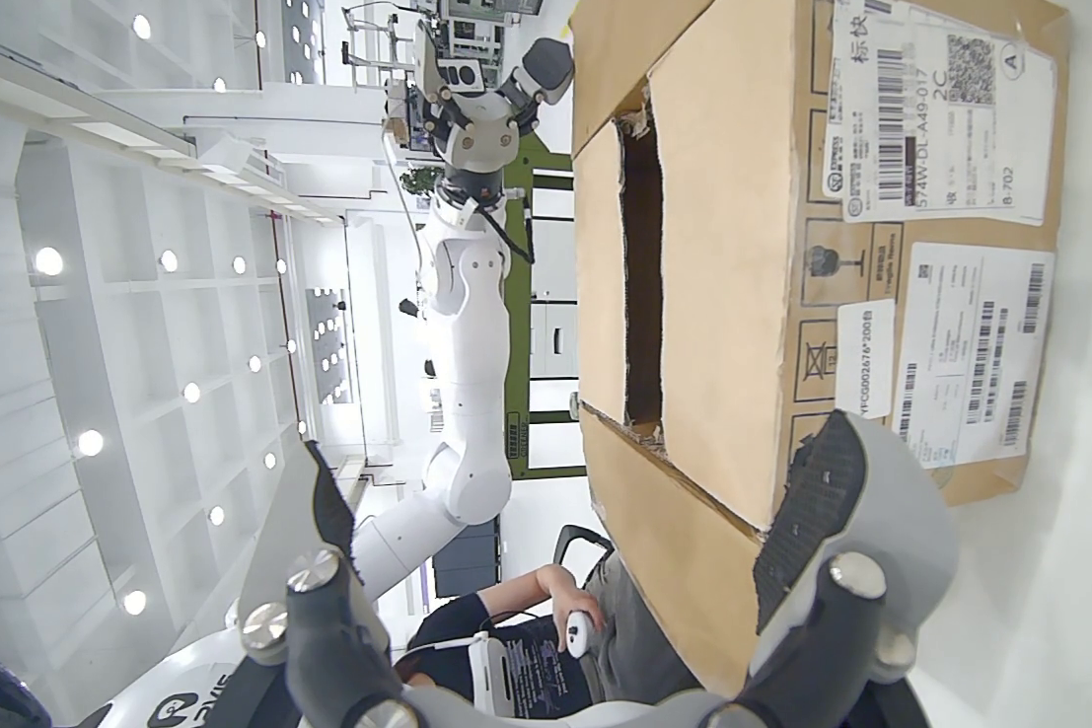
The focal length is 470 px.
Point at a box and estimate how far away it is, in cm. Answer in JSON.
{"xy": [805, 228], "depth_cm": 16.7}
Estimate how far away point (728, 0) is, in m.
0.18
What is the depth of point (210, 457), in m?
5.33
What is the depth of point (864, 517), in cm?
7.7
